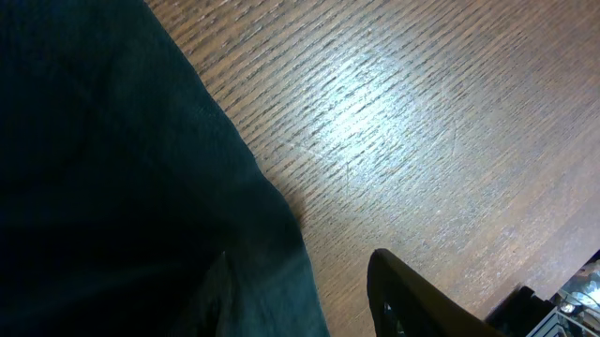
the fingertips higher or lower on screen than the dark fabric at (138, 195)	lower
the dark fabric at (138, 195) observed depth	7.6 cm
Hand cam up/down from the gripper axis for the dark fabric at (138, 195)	up
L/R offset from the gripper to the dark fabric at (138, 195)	left: 4.0 cm
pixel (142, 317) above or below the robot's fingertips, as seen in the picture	below
